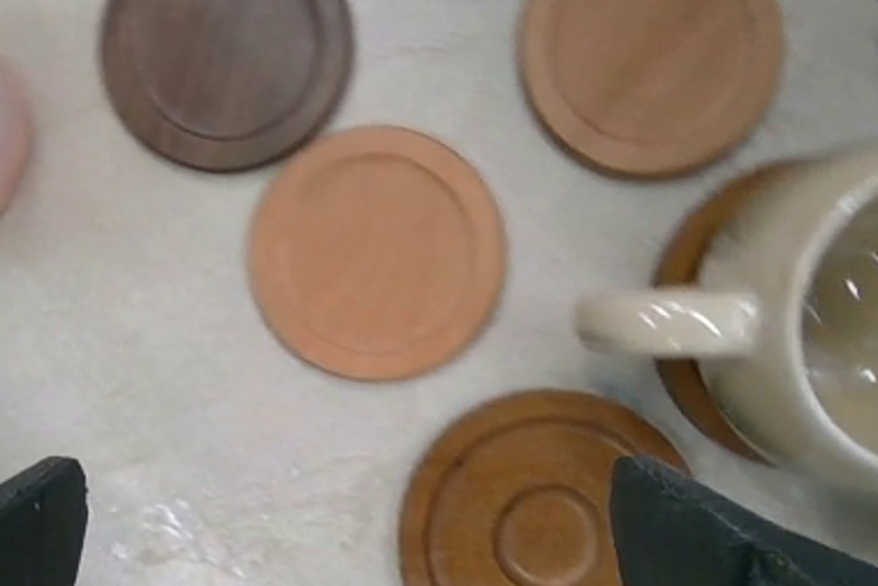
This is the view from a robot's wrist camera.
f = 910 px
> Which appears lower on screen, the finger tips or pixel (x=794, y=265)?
the finger tips
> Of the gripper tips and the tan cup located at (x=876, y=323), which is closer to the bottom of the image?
the gripper tips
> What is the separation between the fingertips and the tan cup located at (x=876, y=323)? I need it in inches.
10 inches
